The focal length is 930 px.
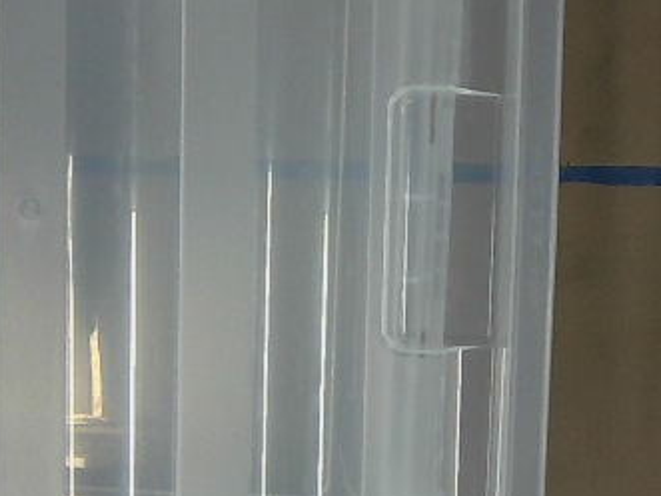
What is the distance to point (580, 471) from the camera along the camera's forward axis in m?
0.480

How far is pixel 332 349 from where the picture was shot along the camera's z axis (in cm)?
46.8

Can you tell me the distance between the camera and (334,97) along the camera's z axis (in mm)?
453

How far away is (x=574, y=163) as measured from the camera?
18.22 inches

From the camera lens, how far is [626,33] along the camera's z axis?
45.3 cm

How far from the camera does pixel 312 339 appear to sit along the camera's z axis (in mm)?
468

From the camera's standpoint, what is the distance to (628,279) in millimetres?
466

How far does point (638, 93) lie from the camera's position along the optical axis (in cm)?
45.5
